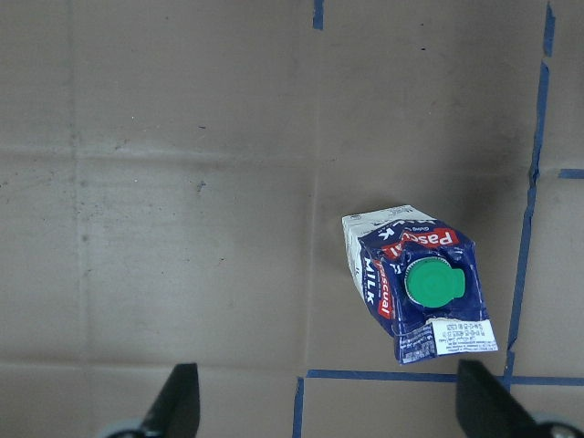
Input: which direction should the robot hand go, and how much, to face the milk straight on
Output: That's 2.6 in right and 0.2 in up.
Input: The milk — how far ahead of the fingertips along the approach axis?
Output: Approximately 4.5 in.
